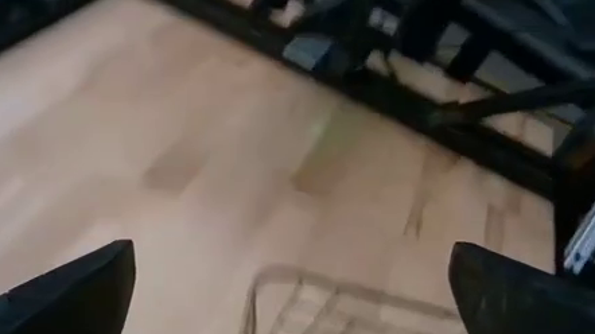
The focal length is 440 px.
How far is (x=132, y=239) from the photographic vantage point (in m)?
0.398

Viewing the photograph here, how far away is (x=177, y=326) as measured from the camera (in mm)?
358

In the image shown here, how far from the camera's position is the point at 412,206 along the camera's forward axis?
1.754 ft

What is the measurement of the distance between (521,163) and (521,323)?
0.631m

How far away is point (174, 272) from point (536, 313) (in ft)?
1.155

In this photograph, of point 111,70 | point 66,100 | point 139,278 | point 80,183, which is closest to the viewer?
point 139,278

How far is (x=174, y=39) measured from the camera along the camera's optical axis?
0.613 metres

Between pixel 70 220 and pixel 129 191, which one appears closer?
pixel 70 220

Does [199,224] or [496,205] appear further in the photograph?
[496,205]

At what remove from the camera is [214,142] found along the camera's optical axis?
0.510 metres

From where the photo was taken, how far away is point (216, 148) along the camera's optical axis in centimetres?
50.3

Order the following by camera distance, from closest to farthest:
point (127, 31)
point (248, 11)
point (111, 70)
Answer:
point (111, 70) → point (127, 31) → point (248, 11)

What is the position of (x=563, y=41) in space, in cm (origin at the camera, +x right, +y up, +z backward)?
(48.6, 23.1, -86.1)

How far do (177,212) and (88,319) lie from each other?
1.193 feet

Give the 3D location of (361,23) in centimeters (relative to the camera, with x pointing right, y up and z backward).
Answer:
(5.8, 13.3, -41.8)

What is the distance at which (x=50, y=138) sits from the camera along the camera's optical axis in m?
0.441

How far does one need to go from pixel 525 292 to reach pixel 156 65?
1.832ft

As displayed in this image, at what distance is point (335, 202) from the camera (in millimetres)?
504

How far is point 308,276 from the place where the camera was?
1.411 ft

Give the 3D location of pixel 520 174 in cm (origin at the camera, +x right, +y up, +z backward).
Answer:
(30.8, -1.1, -63.7)

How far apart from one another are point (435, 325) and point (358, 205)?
0.490 feet

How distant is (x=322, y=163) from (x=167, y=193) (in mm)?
193

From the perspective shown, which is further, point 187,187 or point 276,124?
point 276,124
